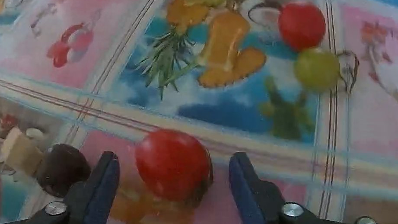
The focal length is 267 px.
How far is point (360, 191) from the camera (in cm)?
10.1
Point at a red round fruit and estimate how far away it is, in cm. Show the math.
Pixel: (174, 164)
Endpoints: (145, 137), (197, 188)
Apparent size = √((197 - 145)² + (188 - 137)²) = 73 px
Actual size ≈ 3.1 cm
Distance = focal length · actual size / apparent size = 267 · 3.1 / 73 = 11.3 cm
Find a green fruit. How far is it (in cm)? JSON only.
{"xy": [317, 67], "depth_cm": 12.6}
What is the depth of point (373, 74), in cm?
13.6
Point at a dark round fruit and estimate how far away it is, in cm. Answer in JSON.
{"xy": [63, 168], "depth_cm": 11.7}
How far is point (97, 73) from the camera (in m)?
0.175
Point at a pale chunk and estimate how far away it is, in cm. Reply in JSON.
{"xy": [22, 149], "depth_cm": 12.7}
